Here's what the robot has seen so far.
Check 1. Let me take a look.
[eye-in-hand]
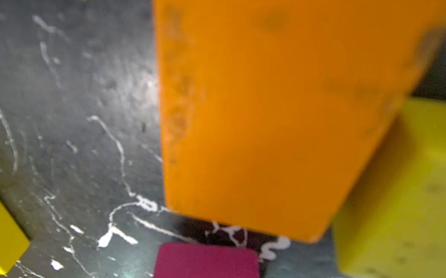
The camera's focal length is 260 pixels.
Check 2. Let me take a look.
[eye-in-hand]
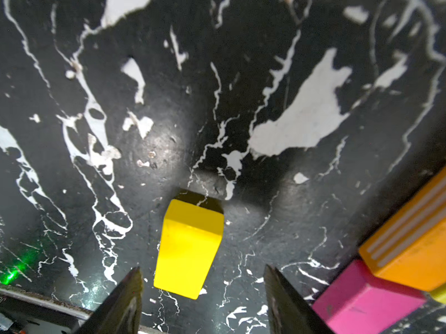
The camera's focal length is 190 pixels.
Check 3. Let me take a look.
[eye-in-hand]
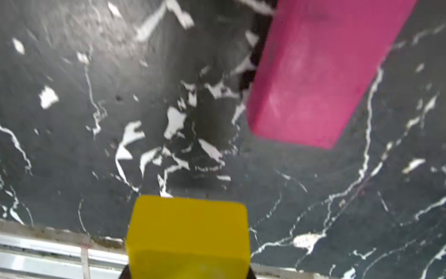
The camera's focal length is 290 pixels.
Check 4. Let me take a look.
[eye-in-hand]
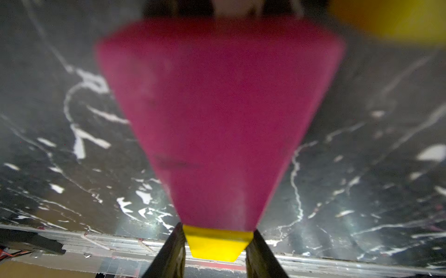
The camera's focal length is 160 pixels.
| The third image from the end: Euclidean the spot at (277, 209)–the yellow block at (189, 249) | 50 mm. |
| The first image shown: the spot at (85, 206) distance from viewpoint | 80 mm. |
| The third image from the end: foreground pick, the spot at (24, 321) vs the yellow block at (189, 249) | The yellow block at (189, 249). |
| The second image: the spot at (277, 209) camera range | 99 mm. |
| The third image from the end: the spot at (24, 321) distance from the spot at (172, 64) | 301 mm. |
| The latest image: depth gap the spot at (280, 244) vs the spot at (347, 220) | 43 mm. |
